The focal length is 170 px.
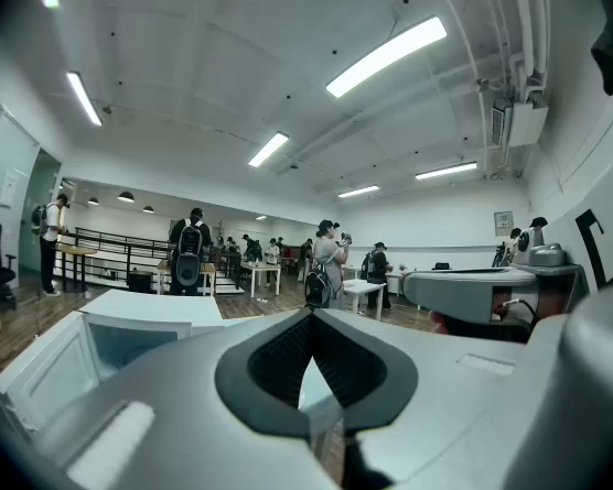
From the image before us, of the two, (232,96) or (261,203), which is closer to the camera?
(232,96)

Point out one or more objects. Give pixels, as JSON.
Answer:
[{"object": "open microwave", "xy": [97, 340]}]

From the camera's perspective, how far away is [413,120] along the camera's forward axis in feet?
6.656

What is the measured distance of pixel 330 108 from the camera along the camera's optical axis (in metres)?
2.214

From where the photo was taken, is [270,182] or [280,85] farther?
[270,182]

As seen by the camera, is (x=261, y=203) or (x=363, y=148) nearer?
(x=363, y=148)

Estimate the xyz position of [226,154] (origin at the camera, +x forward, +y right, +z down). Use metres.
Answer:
(3.676, -2.084, -2.281)

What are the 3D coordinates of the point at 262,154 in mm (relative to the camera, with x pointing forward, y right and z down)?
(2525, -753, -1520)

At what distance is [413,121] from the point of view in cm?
204.8

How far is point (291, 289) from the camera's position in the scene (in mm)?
5023

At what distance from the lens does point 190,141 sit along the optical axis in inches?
121.33

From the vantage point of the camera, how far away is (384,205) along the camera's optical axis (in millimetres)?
4704

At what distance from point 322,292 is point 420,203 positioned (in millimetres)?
3899

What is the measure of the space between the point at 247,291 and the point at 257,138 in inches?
150.42

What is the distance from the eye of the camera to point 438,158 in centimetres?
272.7

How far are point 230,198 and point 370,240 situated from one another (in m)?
4.231

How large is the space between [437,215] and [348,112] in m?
3.353

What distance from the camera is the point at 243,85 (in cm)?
186.4
